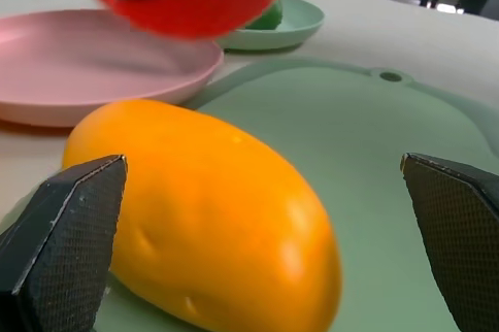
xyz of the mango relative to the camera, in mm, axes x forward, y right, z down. 105, -1, 28
